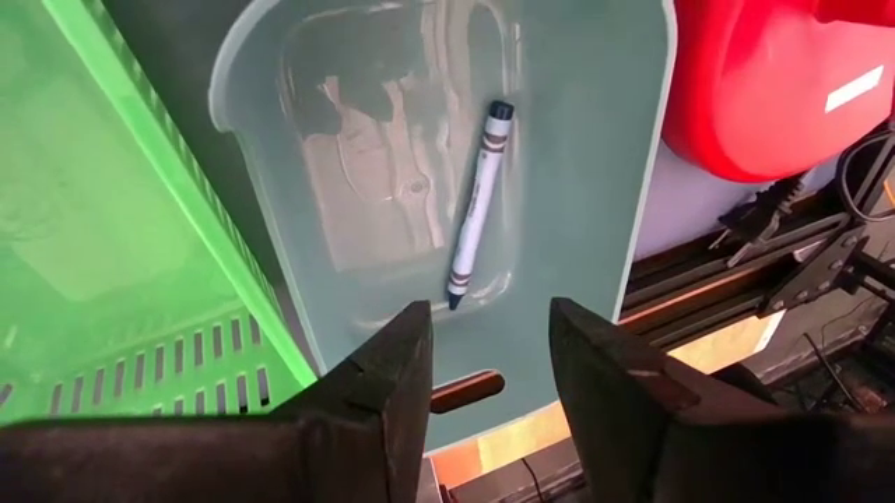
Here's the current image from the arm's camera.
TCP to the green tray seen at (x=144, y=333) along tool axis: 5 centimetres
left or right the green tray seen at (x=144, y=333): Left
